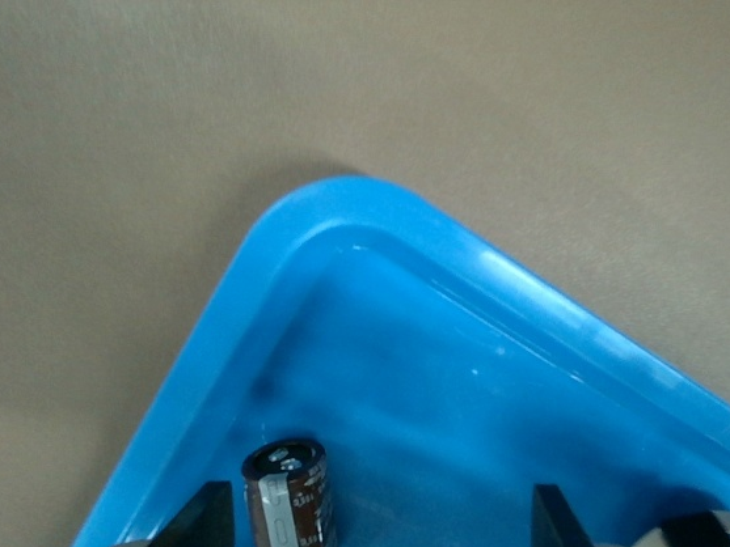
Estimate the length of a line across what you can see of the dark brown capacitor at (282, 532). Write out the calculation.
True size ≈ 2.9 cm
Edge pixels: (253, 537), (335, 525)
Size in the image = √((335 − 253)² + (537 − 525)²) = 83 px
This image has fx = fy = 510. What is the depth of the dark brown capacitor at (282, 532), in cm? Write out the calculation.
Distance = focal length × true size / size in the image = 510 × 2.9 / 83 = 17.8 cm
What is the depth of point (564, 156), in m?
0.175
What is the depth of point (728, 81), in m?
0.173
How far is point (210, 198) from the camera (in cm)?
17.0
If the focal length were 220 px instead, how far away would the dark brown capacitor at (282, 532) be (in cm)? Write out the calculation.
Distance = focal length × true size / size in the image = 220 × 2.9 / 83 = 7.7 cm
